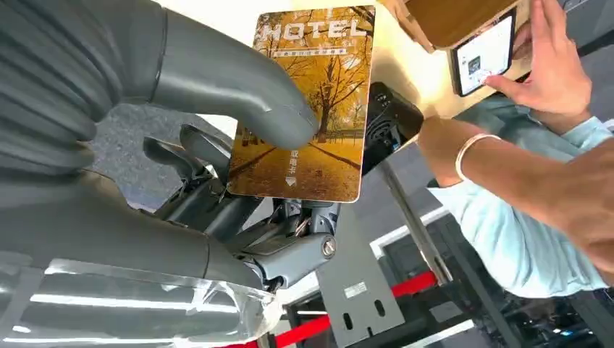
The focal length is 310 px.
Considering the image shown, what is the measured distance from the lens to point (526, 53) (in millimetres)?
460

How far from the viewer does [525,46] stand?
0.444 m

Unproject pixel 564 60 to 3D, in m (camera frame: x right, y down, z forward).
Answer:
(0.332, -0.150, 0.401)

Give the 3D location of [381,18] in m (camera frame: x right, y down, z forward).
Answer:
(0.079, -0.170, 0.335)

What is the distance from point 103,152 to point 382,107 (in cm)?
131.0

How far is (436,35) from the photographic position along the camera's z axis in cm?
22.0

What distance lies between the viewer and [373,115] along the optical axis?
1.213 feet

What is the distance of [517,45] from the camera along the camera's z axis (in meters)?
0.437

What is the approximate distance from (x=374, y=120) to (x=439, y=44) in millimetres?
160

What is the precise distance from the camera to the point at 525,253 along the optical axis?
1.713 ft

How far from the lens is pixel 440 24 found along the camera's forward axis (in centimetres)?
22.1

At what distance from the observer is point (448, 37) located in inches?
8.44

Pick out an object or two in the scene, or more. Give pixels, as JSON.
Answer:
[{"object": "hotel card", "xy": [339, 101]}]
